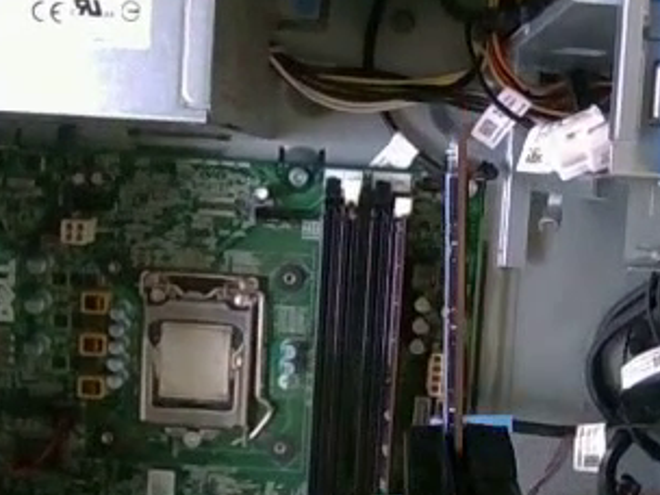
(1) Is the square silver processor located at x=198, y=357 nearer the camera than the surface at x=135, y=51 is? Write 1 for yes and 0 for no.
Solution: 0
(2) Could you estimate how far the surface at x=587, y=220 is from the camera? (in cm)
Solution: It's about 38.1 centimeters away.
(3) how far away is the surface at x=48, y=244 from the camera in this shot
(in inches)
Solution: Close to 14.7 inches.
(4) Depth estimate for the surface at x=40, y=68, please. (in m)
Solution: 0.226 meters, roughly.
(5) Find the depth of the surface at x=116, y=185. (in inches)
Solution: Its depth is about 14.6 inches.
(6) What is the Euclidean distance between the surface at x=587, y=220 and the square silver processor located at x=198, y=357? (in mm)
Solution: I'd say 182 millimeters.
